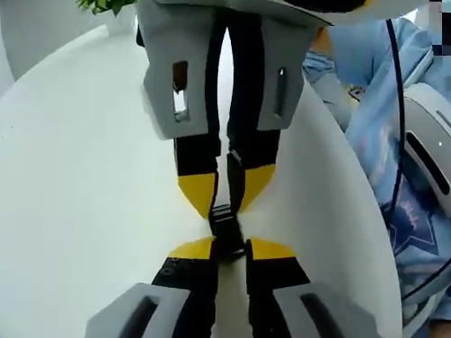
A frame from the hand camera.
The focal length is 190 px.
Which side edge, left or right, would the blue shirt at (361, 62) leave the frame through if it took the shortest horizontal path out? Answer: right
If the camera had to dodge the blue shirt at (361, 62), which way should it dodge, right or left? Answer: left
